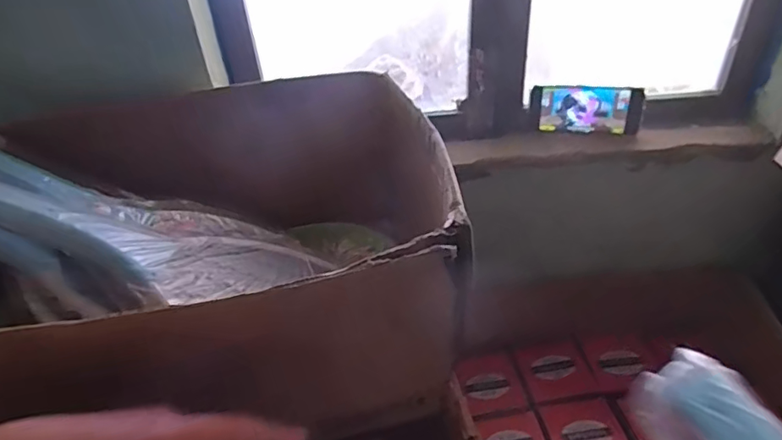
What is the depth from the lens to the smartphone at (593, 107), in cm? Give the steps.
Edge pixels: (529, 107), (642, 112)
Actual size parallel to the image plane ≈ 17.9 cm
Size in pixels = √((642 − 529)² + (112 − 107)²) = 113 px
Focal length ≈ 530 px
Depth = focal length × actual size / size in pixels = 530 × 17.9 / 113 = 84.0 cm
